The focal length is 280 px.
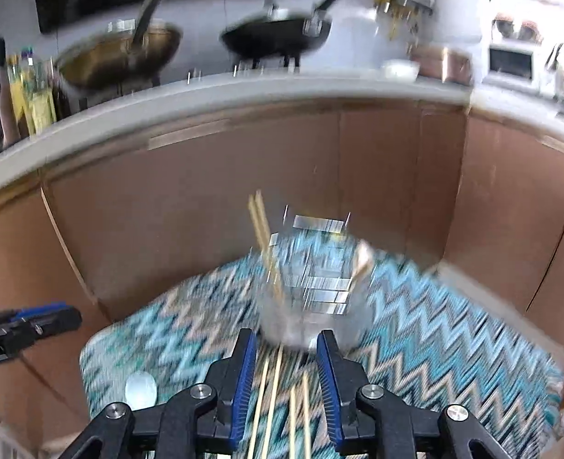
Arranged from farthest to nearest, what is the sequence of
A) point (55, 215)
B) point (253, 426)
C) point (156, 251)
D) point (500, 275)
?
point (500, 275) → point (156, 251) → point (55, 215) → point (253, 426)

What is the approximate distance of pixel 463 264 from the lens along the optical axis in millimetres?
990

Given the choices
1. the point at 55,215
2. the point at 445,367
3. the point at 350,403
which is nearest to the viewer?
the point at 350,403

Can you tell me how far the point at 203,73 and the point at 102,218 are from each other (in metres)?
0.723

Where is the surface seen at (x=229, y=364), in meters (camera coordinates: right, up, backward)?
(-0.018, -0.046, -0.089)

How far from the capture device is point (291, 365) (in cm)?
34.2

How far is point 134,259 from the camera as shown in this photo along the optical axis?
456 mm

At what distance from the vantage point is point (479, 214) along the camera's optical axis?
0.868 metres

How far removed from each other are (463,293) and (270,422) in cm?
107.8

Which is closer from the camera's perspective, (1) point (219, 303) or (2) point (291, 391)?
(2) point (291, 391)

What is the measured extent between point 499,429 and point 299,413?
0.260 metres

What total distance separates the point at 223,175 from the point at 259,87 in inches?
6.56

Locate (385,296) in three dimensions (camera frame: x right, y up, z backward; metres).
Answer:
(0.171, -0.107, -0.440)

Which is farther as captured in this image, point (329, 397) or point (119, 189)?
point (119, 189)

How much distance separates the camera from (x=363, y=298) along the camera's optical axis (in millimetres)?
308

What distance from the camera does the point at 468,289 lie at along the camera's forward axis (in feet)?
3.227

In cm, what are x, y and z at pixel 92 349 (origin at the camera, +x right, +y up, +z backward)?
(-32.0, -18.9, -36.7)

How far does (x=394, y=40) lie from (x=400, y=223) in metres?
1.070

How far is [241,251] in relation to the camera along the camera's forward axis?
1.861ft

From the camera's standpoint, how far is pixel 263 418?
0.900 ft

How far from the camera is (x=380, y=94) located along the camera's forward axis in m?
0.569

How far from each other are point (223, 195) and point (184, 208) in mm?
73

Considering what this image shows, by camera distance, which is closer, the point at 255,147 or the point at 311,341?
the point at 311,341
